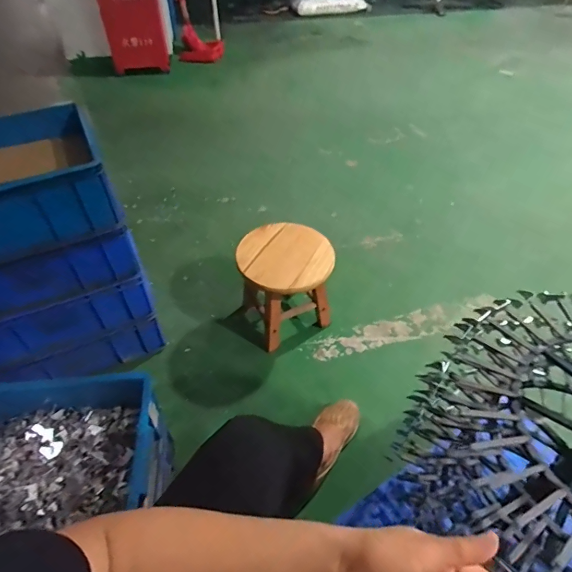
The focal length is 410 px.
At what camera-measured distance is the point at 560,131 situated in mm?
1697

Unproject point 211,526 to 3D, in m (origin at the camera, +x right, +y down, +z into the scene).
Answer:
(-0.065, 0.210, 0.356)

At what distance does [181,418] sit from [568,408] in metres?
0.783

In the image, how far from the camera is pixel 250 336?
4.033 ft

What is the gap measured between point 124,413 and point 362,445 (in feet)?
1.853

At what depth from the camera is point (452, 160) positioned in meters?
1.740

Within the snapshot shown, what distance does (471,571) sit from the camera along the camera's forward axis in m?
0.325

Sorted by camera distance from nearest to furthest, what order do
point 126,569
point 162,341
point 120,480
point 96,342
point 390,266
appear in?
point 126,569 → point 120,480 → point 96,342 → point 162,341 → point 390,266

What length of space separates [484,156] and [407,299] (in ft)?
2.801

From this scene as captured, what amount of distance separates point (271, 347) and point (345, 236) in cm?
70.5

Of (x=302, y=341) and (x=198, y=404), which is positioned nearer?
(x=198, y=404)

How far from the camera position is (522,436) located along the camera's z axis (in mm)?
388

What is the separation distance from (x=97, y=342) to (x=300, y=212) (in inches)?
36.55

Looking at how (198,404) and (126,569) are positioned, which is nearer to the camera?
(126,569)

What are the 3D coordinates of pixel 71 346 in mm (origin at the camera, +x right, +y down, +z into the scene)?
(-514, 144, 978)

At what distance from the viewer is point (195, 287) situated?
4.218 feet

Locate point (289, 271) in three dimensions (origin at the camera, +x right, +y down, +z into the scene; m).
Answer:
(0.008, -0.035, 0.987)

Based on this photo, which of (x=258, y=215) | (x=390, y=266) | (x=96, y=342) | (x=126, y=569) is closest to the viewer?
(x=126, y=569)

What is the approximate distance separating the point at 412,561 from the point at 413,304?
1.071 meters

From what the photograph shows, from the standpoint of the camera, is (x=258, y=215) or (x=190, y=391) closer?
(x=190, y=391)

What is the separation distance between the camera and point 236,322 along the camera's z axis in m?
1.206

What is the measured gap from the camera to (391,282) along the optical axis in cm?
128.7

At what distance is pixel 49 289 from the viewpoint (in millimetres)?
825
